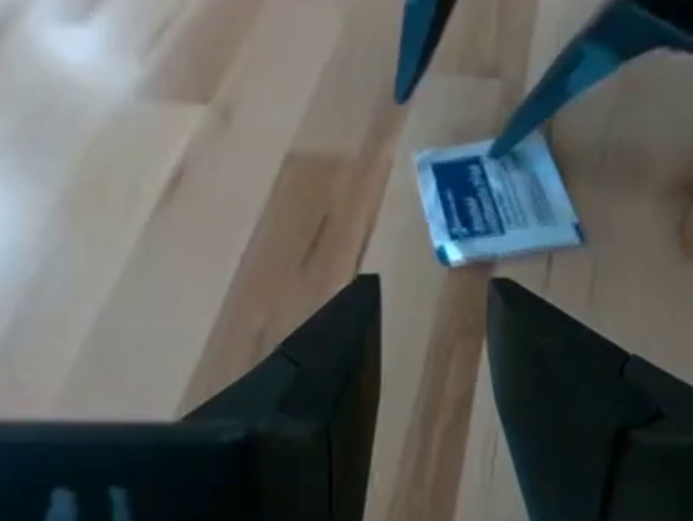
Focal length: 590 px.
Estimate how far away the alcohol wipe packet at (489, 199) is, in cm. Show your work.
True size ~ 5.0 cm
Edge pixels: (424, 211), (563, 187)
Size in pixels = sqrt((563 - 424)**2 + (211 - 187)**2) = 141 px
Distance from the camera = focal length * true size / size in pixels = 590 * 5.0 / 141 = 20.9 cm
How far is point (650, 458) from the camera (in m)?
0.06
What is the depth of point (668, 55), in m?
0.24
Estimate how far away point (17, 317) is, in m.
0.21
